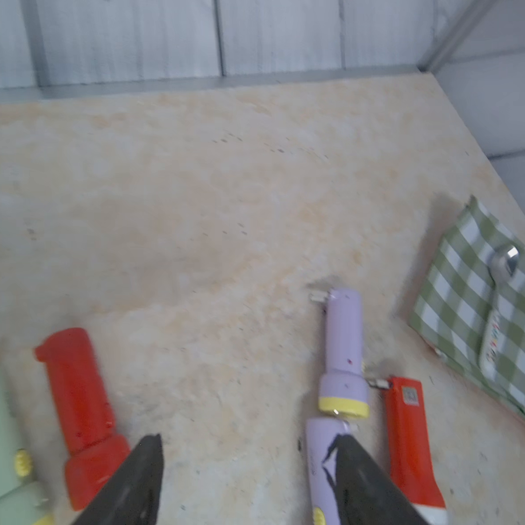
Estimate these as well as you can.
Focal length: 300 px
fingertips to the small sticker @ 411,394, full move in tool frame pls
17.0 cm to the right / 14.4 cm down / 15.1 cm forward.
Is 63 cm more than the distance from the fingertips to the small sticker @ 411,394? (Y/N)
Y.
